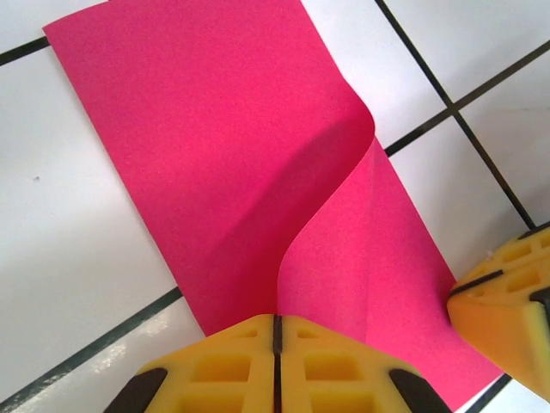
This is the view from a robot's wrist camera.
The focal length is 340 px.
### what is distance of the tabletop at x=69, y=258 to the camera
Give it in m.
0.110 metres

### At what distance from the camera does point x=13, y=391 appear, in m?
0.102 metres

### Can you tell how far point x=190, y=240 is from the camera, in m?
0.118 metres

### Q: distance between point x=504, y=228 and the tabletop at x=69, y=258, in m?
0.169 metres

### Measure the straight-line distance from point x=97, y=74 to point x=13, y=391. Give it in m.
0.106 metres

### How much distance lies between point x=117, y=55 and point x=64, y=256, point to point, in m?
0.074 metres

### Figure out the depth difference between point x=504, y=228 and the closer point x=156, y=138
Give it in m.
0.023 metres

